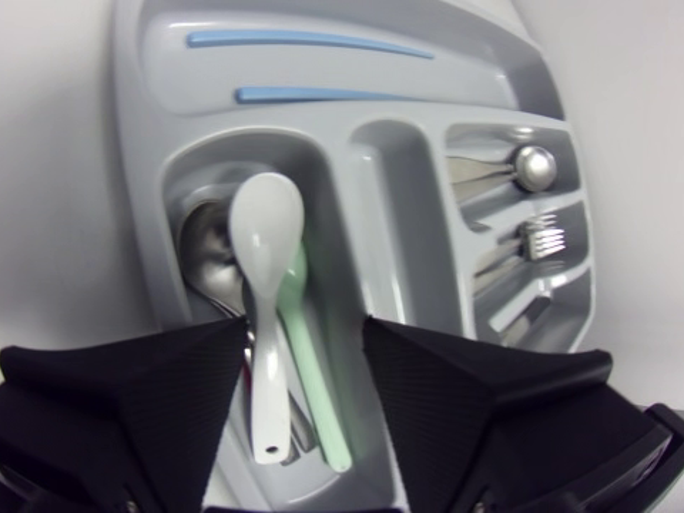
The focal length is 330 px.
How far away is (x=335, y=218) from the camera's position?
0.110 meters

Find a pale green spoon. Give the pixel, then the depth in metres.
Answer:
[317, 376], 0.140 metres

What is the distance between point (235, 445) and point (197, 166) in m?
0.102

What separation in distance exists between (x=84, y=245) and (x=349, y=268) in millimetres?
101

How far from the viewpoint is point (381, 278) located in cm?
15.4

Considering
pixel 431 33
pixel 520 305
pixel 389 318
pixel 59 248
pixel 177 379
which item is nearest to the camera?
pixel 177 379

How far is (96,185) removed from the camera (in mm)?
96

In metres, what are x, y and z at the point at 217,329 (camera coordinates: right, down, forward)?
(-0.036, 0.022, 0.089)

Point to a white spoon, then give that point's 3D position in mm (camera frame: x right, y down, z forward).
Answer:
[264,271], at (-27, 5, 110)

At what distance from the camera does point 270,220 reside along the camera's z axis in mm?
109

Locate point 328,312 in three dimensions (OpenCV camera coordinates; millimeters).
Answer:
(-5, 22, 128)

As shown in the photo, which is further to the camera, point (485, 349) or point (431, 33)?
point (431, 33)

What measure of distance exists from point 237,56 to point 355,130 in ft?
0.238

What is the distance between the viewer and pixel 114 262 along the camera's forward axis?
0.101 metres

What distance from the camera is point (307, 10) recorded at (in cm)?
13.3

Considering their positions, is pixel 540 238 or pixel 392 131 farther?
pixel 540 238

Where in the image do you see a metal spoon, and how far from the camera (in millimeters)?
(205, 248), 108 millimeters

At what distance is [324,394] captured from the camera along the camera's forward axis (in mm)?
142

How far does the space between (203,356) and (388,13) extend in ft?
0.648

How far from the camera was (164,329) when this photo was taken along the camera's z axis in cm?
8.6
